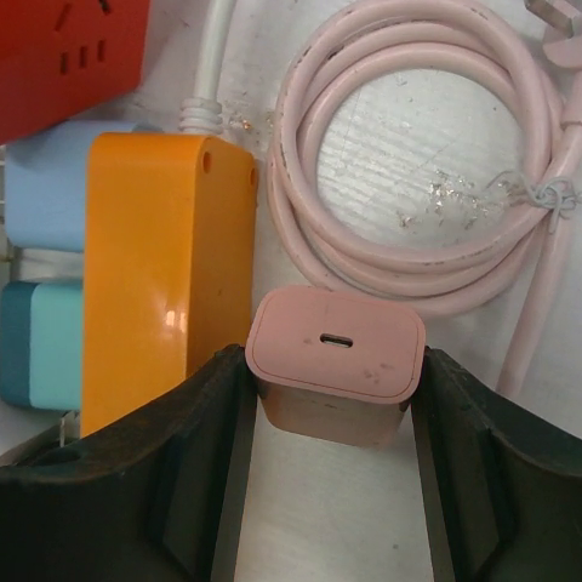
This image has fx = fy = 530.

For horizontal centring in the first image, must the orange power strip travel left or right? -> right
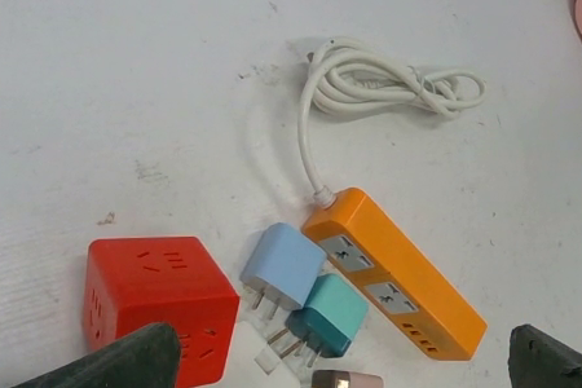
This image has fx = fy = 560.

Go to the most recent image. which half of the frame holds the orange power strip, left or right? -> right
